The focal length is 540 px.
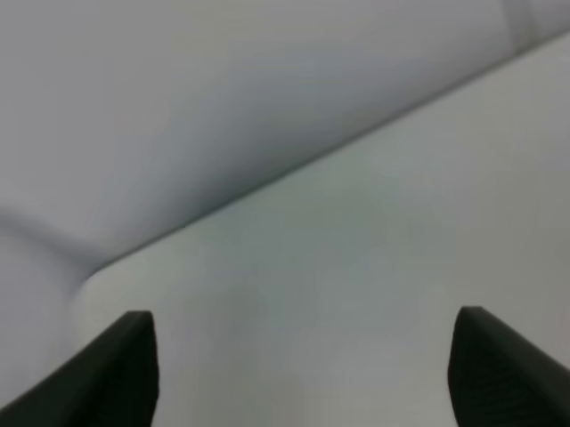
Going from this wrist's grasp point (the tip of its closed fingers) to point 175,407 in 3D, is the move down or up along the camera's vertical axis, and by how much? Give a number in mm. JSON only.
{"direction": "down", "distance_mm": 78}

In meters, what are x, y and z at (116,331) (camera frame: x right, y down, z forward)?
(-0.035, 0.023, 0.108)

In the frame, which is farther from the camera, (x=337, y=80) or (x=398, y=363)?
(x=337, y=80)

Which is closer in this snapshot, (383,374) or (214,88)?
(383,374)

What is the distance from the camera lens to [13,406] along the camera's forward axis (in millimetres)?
83

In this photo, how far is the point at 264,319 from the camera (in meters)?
0.31

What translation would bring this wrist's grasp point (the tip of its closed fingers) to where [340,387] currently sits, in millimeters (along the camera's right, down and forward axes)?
(22, 56, 149)

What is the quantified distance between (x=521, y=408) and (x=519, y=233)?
196 millimetres

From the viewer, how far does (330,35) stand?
36.0cm

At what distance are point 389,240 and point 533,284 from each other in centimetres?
7.6

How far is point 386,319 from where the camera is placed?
28.0cm

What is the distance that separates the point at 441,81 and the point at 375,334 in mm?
209

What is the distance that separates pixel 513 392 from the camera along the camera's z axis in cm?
9.5

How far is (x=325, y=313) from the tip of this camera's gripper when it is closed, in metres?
0.17

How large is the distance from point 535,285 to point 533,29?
19.8 centimetres

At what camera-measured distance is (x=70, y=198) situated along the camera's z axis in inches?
16.94

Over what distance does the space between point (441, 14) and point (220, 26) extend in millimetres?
143

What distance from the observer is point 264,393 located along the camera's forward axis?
0.29 meters

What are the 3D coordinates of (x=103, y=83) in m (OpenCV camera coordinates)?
(-0.123, -0.088, 0.359)

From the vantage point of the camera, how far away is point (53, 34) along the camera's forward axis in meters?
0.33

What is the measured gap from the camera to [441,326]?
0.27 metres

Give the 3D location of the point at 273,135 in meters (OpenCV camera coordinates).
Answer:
(-0.013, -0.063, 0.415)

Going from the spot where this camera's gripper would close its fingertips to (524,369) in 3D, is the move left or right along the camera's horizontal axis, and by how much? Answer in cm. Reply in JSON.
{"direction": "right", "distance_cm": 3.6}

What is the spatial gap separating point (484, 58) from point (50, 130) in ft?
1.01
